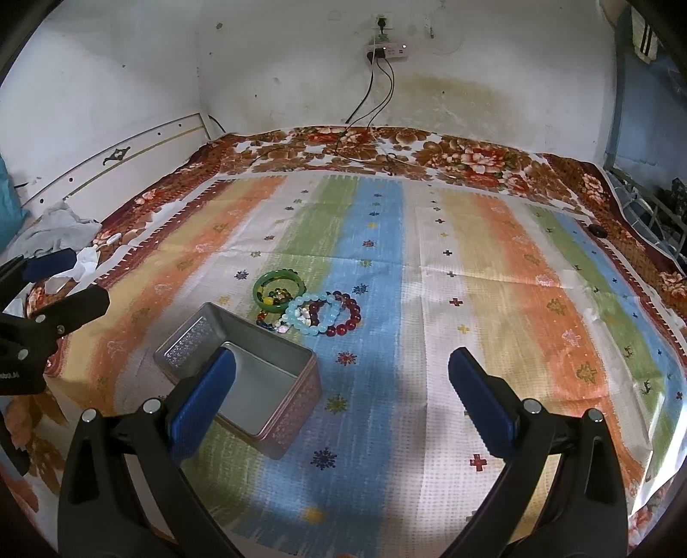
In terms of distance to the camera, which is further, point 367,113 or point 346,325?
point 367,113

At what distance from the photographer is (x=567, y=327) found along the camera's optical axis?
0.959 ft

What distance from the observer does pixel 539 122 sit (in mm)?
777

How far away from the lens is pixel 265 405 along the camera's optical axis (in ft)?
0.776

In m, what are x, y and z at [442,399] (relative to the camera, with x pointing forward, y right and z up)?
(0.235, 0.101, -0.124)

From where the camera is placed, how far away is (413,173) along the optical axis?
783 millimetres

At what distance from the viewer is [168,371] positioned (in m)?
0.202

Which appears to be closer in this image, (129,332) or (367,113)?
(129,332)

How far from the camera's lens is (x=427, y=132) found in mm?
932

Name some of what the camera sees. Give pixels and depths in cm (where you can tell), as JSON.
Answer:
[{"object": "striped pastel cloth", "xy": [472, 301], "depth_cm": 35.3}, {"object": "pale blue beaded bracelet", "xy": [311, 316]}, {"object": "dark red beaded bracelet", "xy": [348, 316]}, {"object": "smooth green bangle", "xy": [277, 290]}]

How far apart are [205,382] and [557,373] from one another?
1.210ft

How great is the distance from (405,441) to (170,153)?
1328 mm

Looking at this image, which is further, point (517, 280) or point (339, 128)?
point (339, 128)

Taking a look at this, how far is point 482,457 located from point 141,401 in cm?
37.6

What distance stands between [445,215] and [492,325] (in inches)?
12.36

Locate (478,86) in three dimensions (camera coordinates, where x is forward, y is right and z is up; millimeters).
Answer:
(785, 574, 815)

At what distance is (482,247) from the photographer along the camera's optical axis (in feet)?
1.500

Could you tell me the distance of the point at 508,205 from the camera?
627 millimetres
